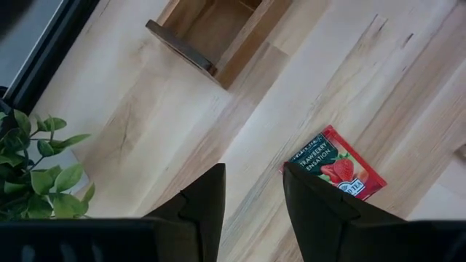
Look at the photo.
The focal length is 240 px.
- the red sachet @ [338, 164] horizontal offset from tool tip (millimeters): 89 right
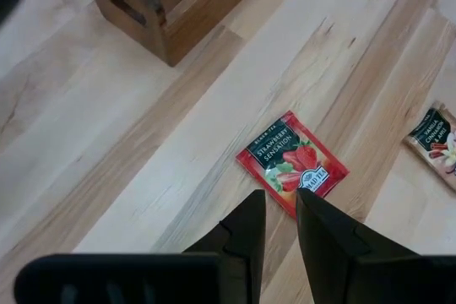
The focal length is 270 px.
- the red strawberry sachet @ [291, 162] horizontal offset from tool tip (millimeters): 18 right
